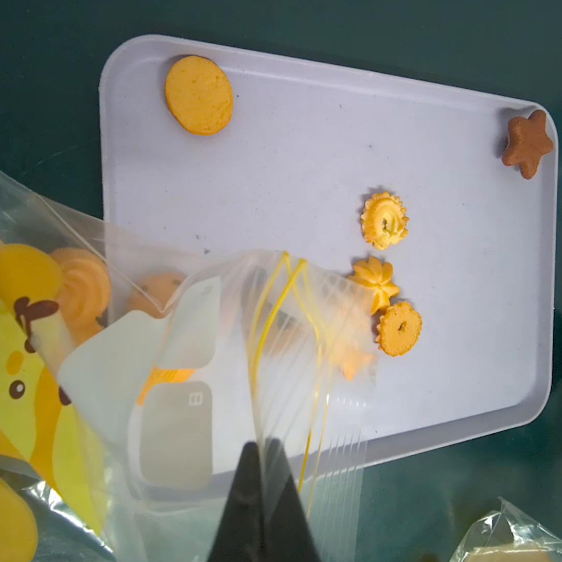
The horizontal direction the tray @ [332, 136] must move in the image to reach the round cookie @ [198, 86] is left.
Horizontal move in the image needed to bring the round cookie @ [198, 86] to the brown star cookie @ [531, 144]: right.
